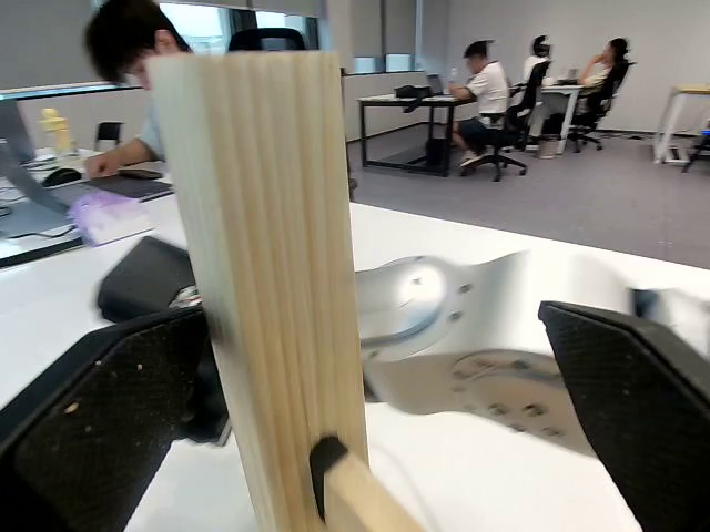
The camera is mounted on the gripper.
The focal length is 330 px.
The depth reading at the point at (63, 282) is 48.8 cm.
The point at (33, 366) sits 34.1 cm from the camera.
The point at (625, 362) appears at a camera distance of 6.6 cm.
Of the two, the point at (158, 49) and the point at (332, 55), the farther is the point at (158, 49).
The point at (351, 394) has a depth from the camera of 9.9 cm.
